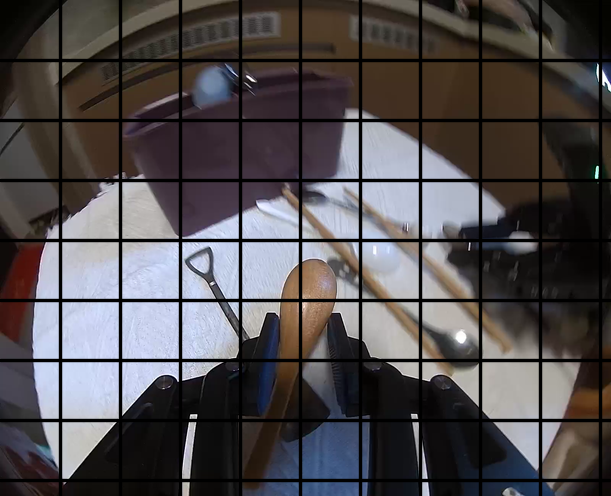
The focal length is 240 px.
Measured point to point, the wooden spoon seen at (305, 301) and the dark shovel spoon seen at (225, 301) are 7 centimeters apart.
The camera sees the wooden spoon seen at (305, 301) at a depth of 12 centimeters.
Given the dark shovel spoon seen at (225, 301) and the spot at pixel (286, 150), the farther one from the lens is the spot at pixel (286, 150).
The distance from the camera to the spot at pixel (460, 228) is 17 centimeters.
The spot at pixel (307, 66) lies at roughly 51 centimeters from the camera.
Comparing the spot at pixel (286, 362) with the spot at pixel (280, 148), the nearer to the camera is the spot at pixel (286, 362).
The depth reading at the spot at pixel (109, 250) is 18 centimeters.
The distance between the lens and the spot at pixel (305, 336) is 11 centimeters.
